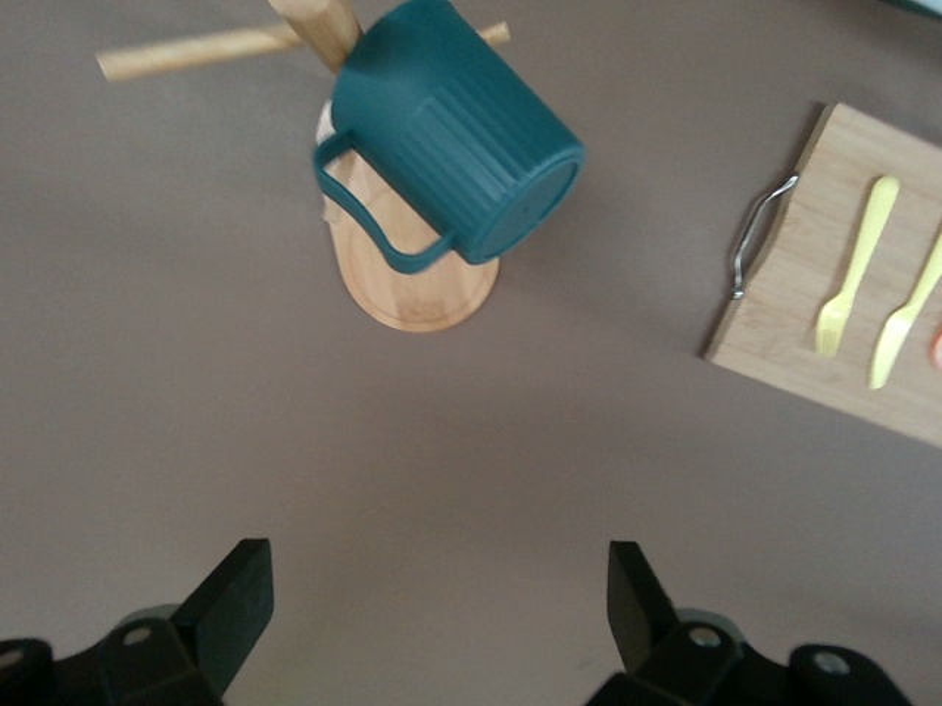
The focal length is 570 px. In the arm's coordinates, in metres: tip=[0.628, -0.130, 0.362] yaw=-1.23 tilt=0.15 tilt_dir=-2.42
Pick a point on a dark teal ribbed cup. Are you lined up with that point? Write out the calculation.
Dark teal ribbed cup: pixel (433, 109)
Spot straight below the gripper: (441, 338)
Gap right in the picture ≈ 0.002 m
Gap up in the picture ≈ 0.146 m
Picture right, in the arm's axes = (cos(yaw), sin(yaw)) = (cos(-1.23), sin(-1.23)) = (0.334, -0.942)
Picture up, in the arm's axes = (-sin(yaw), cos(yaw)) = (0.942, 0.334)
Move = gap right * picture right + gap up * picture up = 0.002 * (0.334, -0.942) + 0.146 * (0.942, 0.334) = (0.138, 0.047) m
Target = tip + move = (0.628, -0.130) + (0.138, 0.047) = (0.766, -0.083) m
Distance to move = sqrt(0.138^2 + 0.047^2) = 0.146 m
Lined up (within 0.02 m)? 0.146 >= 0.02, so no
